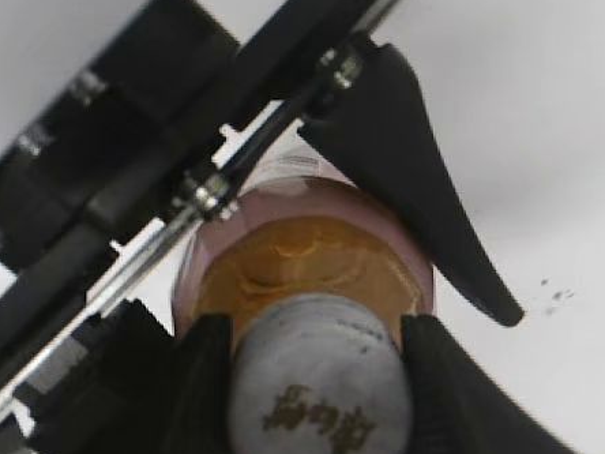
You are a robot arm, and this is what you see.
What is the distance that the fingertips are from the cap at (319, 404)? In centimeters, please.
2.6 centimetres
